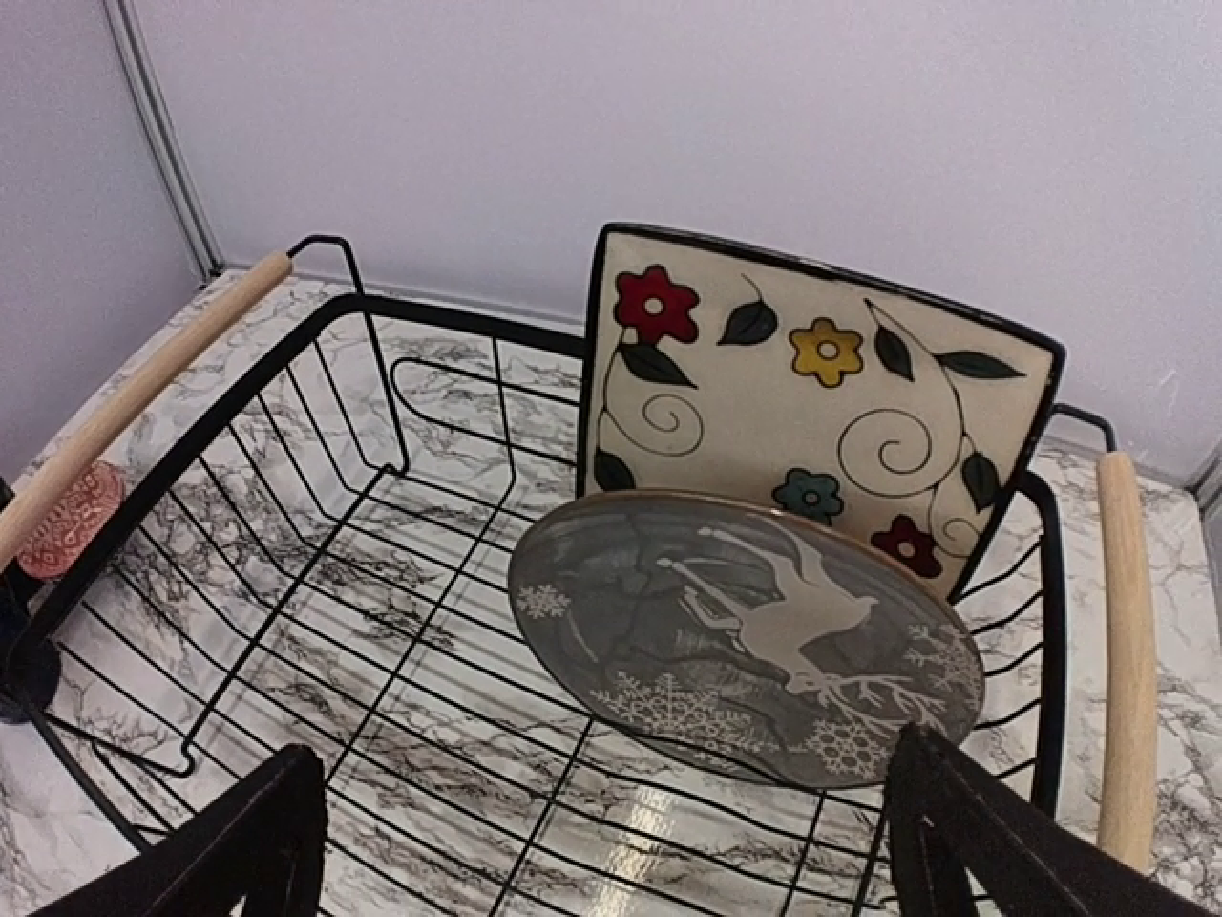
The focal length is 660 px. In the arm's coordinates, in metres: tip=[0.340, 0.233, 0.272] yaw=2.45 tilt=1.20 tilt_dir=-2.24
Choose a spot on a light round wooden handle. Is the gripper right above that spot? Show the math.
Light round wooden handle: pixel (1131, 746)
Going straight down, the gripper lands at: (619, 901)
Gap right in the picture ≈ 0.159 m
Gap up in the picture ≈ 0.003 m
Picture right, in the arm's axes = (cos(yaw), sin(yaw)) = (cos(2.45), sin(2.45)) = (-0.770, 0.638)
Picture up, in the arm's axes = (-sin(yaw), cos(yaw)) = (-0.638, -0.770)
Move = gap right × picture right + gap up × picture up = 0.159 × (-0.770, 0.638) + 0.003 × (-0.638, -0.770) = (-0.124, 0.099) m
Target = tip + move = (0.340, 0.233) + (-0.124, 0.099) = (0.216, 0.332) m
Distance to move = √((-0.124)² + 0.099²) = 0.159 m
Lined up (within 0.02 m)? 0.159 ≥ 0.02, so no
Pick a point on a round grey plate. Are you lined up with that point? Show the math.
Round grey plate: pixel (749, 640)
Going straight down, the gripper lands at: (619, 901)
Gap right in the picture ≈ 0.058 m
Gap up in the picture ≈ 0.099 m
Picture right, in the arm's axes = (cos(yaw), sin(yaw)) = (cos(2.45), sin(2.45)) = (-0.770, 0.638)
Picture up, in the arm's axes = (-sin(yaw), cos(yaw)) = (-0.638, -0.770)
Move = gap right × picture right + gap up × picture up = 0.058 × (-0.770, 0.638) + 0.099 × (-0.638, -0.770) = (-0.108, -0.039) m
Target = tip + move = (0.340, 0.233) + (-0.108, -0.039) = (0.232, 0.194) m
Distance to move = √((-0.108)² + (-0.039)²) = 0.115 m
Lined up (within 0.02 m)? 0.115 ≥ 0.02, so no
